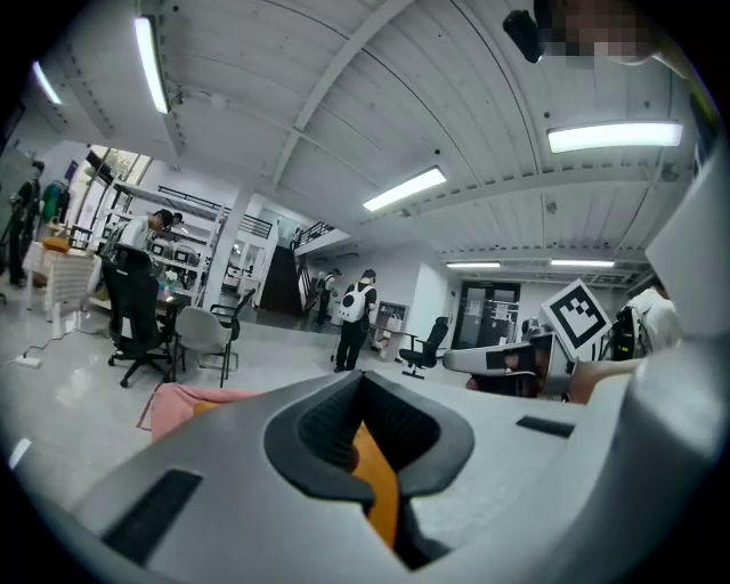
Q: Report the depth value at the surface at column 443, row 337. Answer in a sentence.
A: The estimated depth of the surface at column 443, row 337 from the camera is 238.1 cm.
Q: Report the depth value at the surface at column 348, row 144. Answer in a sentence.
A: The estimated depth of the surface at column 348, row 144 from the camera is 165.0 cm.
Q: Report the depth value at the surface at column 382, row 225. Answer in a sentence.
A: The estimated depth of the surface at column 382, row 225 from the camera is 327.0 cm.
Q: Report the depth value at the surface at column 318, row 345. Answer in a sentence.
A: The estimated depth of the surface at column 318, row 345 from the camera is 342.0 cm.
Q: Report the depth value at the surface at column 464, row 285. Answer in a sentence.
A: The estimated depth of the surface at column 464, row 285 from the camera is 496.2 cm.
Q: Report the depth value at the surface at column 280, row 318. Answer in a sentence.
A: The estimated depth of the surface at column 280, row 318 from the camera is 375.2 cm.
